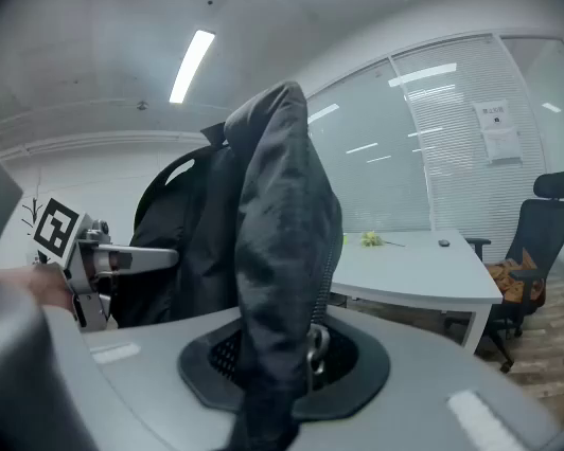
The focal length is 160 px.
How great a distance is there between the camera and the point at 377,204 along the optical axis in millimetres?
1342

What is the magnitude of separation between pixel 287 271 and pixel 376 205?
1.558 metres

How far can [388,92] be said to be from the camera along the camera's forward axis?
1.001m

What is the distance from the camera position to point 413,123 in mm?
942

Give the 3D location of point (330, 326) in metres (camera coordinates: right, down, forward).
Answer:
(0.026, 0.057, 0.079)

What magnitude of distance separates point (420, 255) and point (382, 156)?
0.973 m

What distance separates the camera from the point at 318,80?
141.6 cm

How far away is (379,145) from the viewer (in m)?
1.213

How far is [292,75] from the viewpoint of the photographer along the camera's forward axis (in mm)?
1628

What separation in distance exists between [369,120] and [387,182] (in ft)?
2.019

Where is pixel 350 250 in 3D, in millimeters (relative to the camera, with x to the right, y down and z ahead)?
(463, 170, 1027)

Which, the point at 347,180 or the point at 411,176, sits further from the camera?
the point at 347,180

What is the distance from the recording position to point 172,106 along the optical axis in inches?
83.88

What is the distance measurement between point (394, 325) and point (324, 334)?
0.038m

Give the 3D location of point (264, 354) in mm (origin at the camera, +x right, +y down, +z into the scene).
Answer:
(-10, 70, 73)

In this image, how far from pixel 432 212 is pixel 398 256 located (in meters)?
0.707

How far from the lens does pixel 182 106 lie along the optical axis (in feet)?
7.321

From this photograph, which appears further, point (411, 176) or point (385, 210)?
point (385, 210)

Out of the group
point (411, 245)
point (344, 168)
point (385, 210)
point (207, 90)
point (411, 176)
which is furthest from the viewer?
point (207, 90)

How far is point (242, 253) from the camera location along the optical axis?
3.72 inches

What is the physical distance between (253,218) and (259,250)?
20 mm

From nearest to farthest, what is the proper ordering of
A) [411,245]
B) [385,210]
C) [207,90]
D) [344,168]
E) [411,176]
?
[411,245] < [411,176] < [385,210] < [344,168] < [207,90]

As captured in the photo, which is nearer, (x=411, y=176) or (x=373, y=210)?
(x=411, y=176)
